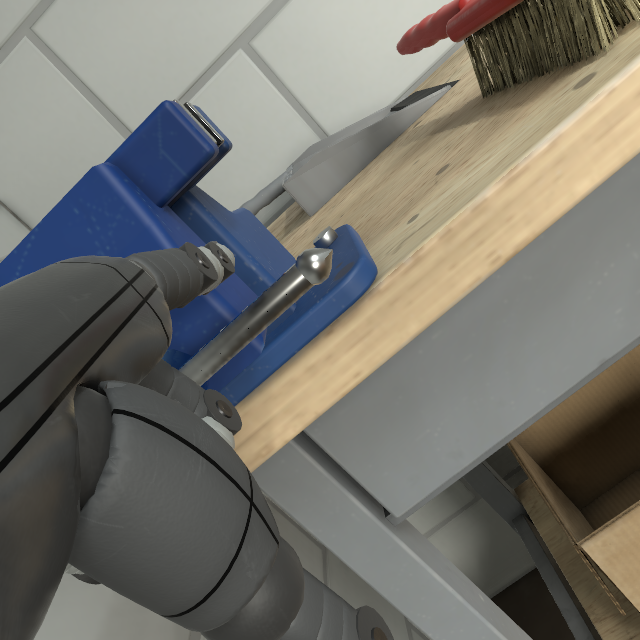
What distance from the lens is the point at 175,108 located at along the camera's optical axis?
0.222 m

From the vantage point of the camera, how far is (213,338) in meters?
0.200

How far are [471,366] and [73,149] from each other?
77.0 centimetres

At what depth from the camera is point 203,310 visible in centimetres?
21.7

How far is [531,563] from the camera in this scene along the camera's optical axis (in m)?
1.188

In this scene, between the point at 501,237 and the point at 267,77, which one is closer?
the point at 501,237

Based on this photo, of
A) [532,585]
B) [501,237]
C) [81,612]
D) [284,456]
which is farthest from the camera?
[532,585]

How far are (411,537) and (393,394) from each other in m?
0.138

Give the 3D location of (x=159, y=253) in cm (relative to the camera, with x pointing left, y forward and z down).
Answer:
(3.8, 13.4, -1.6)

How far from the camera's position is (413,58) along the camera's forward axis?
0.863 metres

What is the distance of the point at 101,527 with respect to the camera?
0.232 feet

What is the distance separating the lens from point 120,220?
0.721 feet

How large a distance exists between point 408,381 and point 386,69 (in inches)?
25.72

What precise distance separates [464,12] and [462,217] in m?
0.201

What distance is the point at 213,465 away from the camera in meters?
0.080

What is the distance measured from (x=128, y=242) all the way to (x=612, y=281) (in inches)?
11.38

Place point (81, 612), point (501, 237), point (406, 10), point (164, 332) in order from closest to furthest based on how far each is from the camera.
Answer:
point (164, 332) → point (501, 237) → point (81, 612) → point (406, 10)

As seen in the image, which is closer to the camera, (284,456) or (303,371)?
(303,371)

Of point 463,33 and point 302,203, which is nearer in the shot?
point 463,33

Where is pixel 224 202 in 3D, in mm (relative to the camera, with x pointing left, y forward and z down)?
(155, 922, -191)

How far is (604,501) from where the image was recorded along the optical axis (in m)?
0.890

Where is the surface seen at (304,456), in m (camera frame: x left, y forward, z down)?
(0.011, 0.388, 0.093)

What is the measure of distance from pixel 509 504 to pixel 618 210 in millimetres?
798
